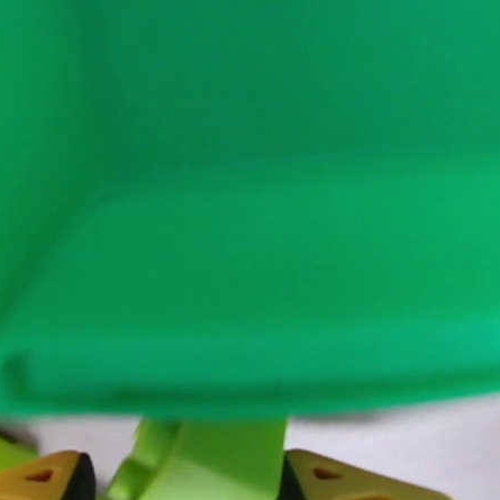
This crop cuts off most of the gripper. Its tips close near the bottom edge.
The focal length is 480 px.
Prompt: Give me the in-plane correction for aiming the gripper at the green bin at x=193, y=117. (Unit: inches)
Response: 0.1 in left and 2.7 in up.

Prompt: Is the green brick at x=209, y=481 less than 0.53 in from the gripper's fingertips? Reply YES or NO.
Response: NO

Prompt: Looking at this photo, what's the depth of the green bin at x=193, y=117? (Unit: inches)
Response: 2.8 in, roughly.

